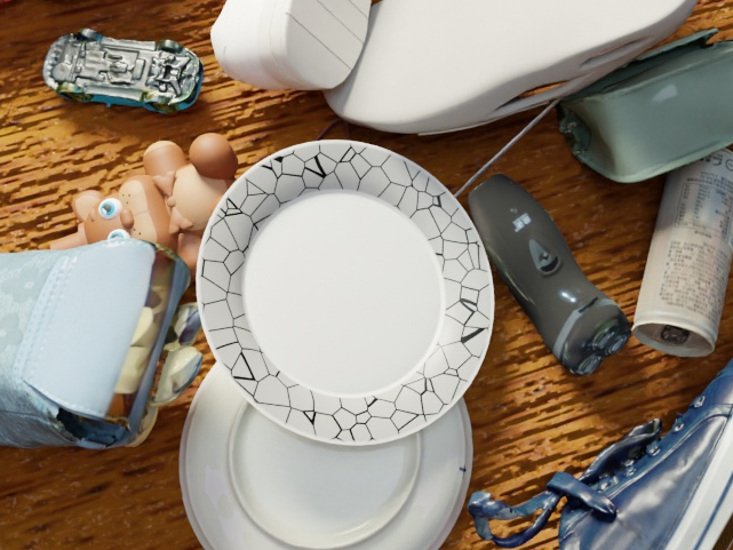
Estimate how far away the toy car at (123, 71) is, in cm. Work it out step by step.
Endpoints: (44, 59), (202, 82)
True span ≈ 10.8 cm
Span in the image = √((202 − 44)² + (82 − 59)²) = 160 px
Focal length ≈ 1050 px
Depth = focal length × true span / span in the image = 1050 × 10.8 / 160 = 70.9 cm
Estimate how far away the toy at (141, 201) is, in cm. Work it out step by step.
Endpoints: (50, 247), (232, 148)
True span ≈ 13.2 cm
Span in the image = √((232 − 50)² + (247 − 148)²) = 207 px
Depth = focal length × true span / span in the image = 1050 × 13.2 / 207 = 67.0 cm
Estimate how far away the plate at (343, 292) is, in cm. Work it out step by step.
Endpoints: (348, 140), (348, 446)
True span ≈ 18.8 cm
Span in the image = 446 − 140 = 306 px
Depth = focal length × true span / span in the image = 1050 × 18.8 / 306 = 64.5 cm
